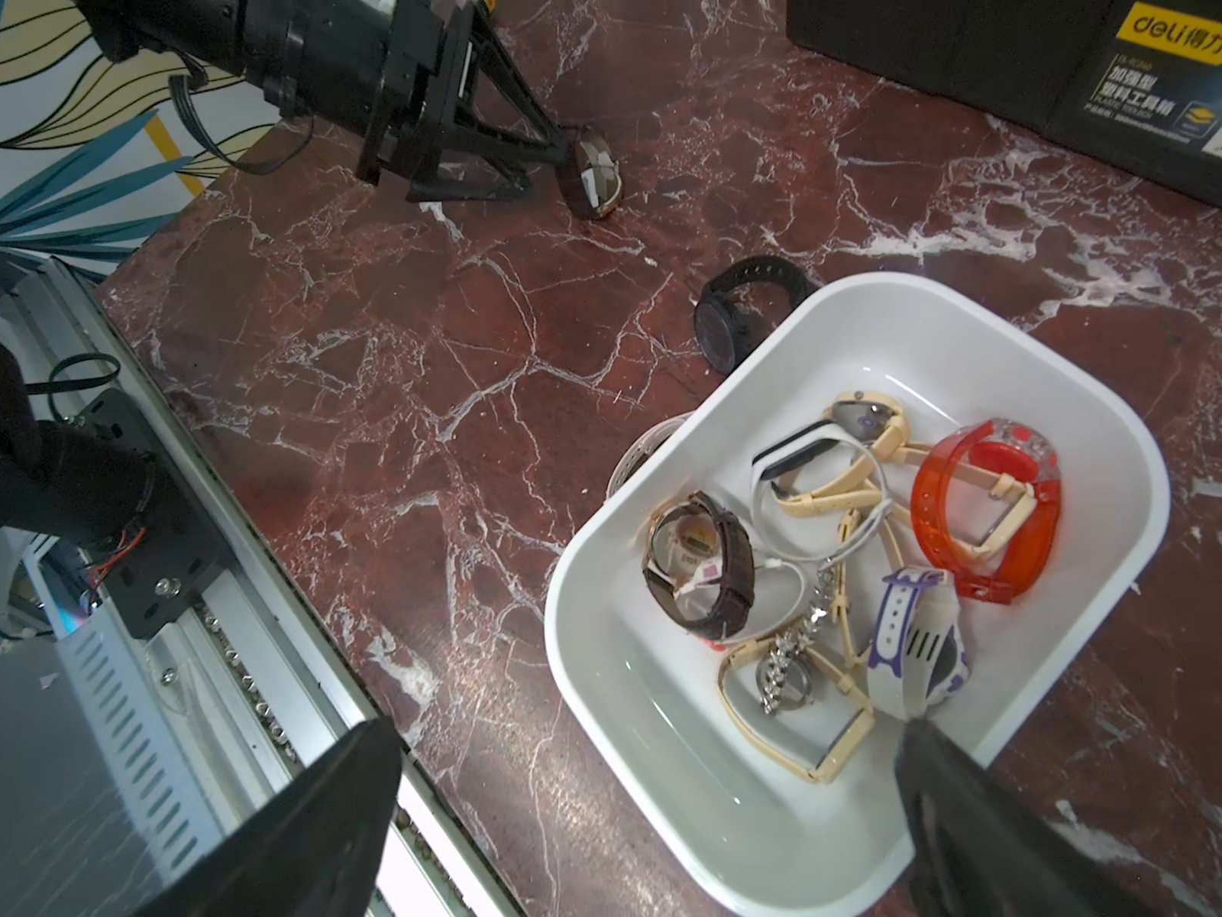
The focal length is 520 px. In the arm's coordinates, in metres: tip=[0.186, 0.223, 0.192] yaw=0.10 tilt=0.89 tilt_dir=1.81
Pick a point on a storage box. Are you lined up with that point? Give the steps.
Storage box: at (711, 801)
Spot straight below the gripper: (696, 714)
Offset right in the image ≈ 0.006 m
Offset up in the image ≈ -0.032 m
Image right, in the arm's axes = (cos(yaw), sin(yaw)) = (cos(0.10), sin(0.10)) = (0.995, 0.100)
Image up, in the arm's axes = (-sin(yaw), cos(yaw)) = (-0.100, 0.995)
Move = offset right · image right + offset up · image up = 0.006 · (0.995, 0.100) + (-0.032) · (-0.100, 0.995) = (0.009, -0.031) m
Target = tip + move = (0.186, 0.223) + (0.009, -0.031) = (0.195, 0.192) m
Length of the move = √(0.009² + (-0.031)²) = 0.032 m
Lined up (within 0.02 m)? 0.032 ≥ 0.02, so no
